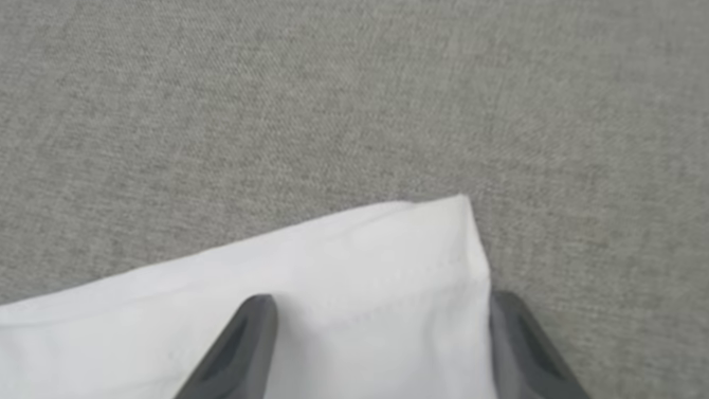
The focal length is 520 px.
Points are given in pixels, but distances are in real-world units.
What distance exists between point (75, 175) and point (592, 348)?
0.411 ft

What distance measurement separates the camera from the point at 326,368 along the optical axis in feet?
0.334

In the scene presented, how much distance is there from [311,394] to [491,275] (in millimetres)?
42

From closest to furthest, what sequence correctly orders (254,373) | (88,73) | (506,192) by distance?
1. (254,373)
2. (506,192)
3. (88,73)

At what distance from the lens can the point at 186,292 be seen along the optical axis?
0.113 meters

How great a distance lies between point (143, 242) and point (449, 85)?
7.9 centimetres

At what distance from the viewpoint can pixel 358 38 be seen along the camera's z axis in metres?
0.132

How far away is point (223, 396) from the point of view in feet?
0.255

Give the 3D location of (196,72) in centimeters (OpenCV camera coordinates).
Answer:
(-4.1, -3.3, 13.8)

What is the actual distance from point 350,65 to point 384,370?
0.072m

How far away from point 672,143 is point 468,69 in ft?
0.152

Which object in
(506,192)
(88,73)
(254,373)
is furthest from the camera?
(88,73)

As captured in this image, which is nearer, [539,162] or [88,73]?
[539,162]

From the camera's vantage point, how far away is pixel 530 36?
0.123 metres

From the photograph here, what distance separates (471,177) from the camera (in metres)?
0.112

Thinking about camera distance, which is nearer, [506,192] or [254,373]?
[254,373]

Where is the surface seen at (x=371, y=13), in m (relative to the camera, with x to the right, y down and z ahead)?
(0.005, -0.047, 0.134)

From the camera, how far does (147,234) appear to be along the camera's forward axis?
12.4 centimetres

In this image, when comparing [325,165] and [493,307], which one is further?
[325,165]

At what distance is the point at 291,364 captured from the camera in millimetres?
104

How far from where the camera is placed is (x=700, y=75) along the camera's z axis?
0.111 m

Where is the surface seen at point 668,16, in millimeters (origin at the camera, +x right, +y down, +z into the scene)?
(72, -42, 119)

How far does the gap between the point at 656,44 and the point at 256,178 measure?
95 millimetres
